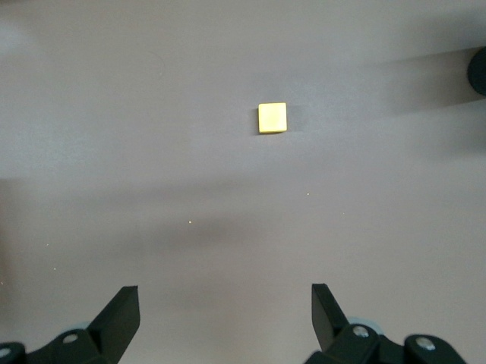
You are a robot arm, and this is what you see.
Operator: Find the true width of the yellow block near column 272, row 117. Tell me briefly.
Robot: Just about 0.054 m.
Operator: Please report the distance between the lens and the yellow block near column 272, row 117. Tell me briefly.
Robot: About 0.537 m from the camera.
